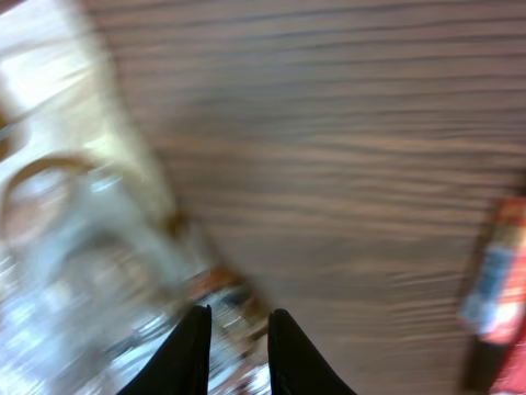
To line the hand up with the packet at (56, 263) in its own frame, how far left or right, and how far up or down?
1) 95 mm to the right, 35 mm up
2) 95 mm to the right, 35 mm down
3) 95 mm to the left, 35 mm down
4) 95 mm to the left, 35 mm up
3) 95 mm to the left, 35 mm down
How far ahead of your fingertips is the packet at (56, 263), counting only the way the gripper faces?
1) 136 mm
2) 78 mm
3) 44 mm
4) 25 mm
2) 78 mm
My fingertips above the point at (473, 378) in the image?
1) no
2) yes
2) yes
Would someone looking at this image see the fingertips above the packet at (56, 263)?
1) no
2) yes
1) no
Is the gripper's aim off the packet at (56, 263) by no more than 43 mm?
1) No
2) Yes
1) No
